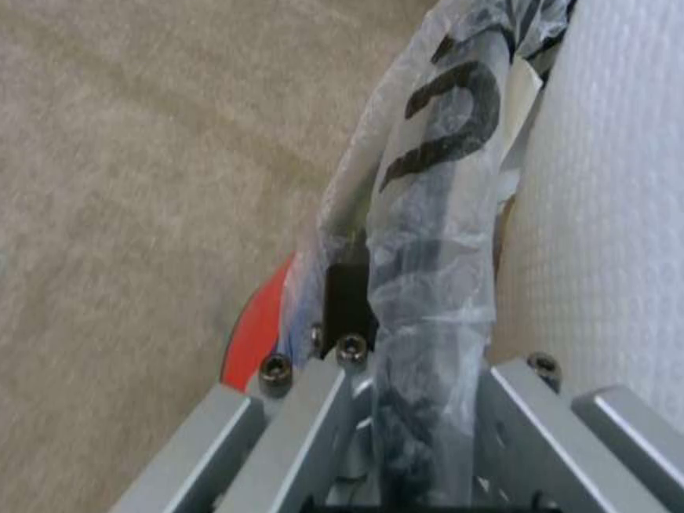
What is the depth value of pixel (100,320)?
39.9 cm.
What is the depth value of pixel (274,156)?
56.2 cm.
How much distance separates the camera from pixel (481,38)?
11.0 cm.
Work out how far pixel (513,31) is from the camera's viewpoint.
11.9 cm.
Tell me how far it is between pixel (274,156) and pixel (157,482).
52.1 cm.
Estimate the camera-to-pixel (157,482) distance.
6.4 cm.
